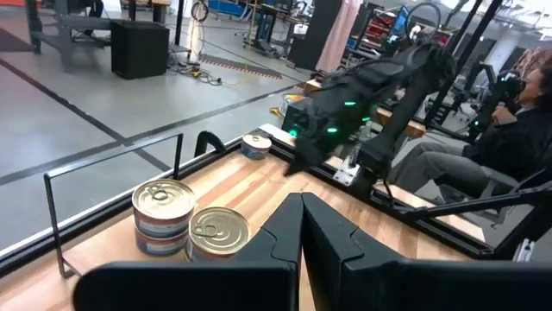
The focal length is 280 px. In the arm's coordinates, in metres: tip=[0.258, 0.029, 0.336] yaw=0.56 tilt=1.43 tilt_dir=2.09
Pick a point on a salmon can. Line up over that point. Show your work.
Salmon can: at (164, 202)
Spot straight below the gripper: below the image
Offset right in the image ≈ -0.121 m
Offset up in the image ≈ 0.241 m
Image right, in the arm's axes = (cos(yaw), sin(yaw)) = (cos(0.56), sin(0.56)) = (0.847, 0.531)
Image up, in the arm's axes = (-sin(yaw), cos(yaw)) = (-0.531, 0.847)
Move = offset right × image right + offset up × image up = -0.121 × (0.847, 0.531) + 0.241 × (-0.531, 0.847) = (-0.230, 0.140) m
Target = tip + move = (0.258, 0.029) + (-0.230, 0.140) = (0.028, 0.169) m
Distance to move = √((-0.230)² + 0.140²) = 0.269 m
Lined up before moving (within 0.02 m)? 0.269 ≥ 0.02, so no
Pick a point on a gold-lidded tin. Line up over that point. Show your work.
Gold-lidded tin: at (219, 231)
Spot straight below the gripper: below the image
Offset right in the image ≈ -0.033 m
Offset up in the image ≈ 0.204 m
Image right, in the arm's axes = (cos(yaw), sin(yaw)) = (cos(0.56), sin(0.56)) = (0.847, 0.531)
Image up, in the arm's axes = (-sin(yaw), cos(yaw)) = (-0.531, 0.847)
Move = offset right × image right + offset up × image up = -0.033 × (0.847, 0.531) + 0.204 × (-0.531, 0.847) = (-0.136, 0.155) m
Target = tip + move = (0.258, 0.029) + (-0.136, 0.155) = (0.122, 0.184) m
Distance to move = √((-0.136)² + 0.155²) = 0.206 m
Lined up before moving (within 0.02 m)? 0.206 ≥ 0.02, so no
